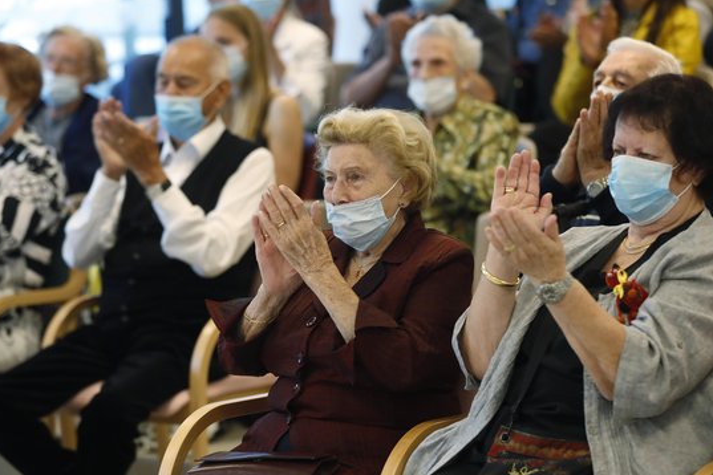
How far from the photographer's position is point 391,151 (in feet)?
19.1

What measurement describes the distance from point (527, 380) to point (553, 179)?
1.42 m

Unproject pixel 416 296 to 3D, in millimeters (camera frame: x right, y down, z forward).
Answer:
(128, 126, 5610)

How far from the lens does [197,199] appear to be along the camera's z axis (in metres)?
7.88

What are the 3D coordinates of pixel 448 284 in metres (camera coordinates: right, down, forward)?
(0.20, 0.10, 5.63)

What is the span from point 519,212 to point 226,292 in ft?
10.8

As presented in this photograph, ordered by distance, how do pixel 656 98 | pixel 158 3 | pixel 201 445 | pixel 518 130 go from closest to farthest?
pixel 656 98, pixel 201 445, pixel 518 130, pixel 158 3

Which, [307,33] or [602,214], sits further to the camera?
[307,33]

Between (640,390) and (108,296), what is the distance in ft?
11.7

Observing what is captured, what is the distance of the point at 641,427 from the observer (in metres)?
4.78

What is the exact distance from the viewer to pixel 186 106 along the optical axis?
8.07 metres

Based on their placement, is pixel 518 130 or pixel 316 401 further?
pixel 518 130

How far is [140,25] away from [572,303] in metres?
10.7

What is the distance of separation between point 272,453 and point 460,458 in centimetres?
47

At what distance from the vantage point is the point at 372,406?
5.58 metres

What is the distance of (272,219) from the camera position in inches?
223

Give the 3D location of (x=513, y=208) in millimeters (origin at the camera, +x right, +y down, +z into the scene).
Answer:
(278, -51, 4664)

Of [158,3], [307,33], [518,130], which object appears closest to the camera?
[518,130]

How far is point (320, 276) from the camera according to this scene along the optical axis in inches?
217

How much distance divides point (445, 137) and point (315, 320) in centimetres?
300

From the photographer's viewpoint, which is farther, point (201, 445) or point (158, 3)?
point (158, 3)

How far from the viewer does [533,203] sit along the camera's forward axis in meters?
5.04

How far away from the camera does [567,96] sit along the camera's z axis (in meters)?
9.52
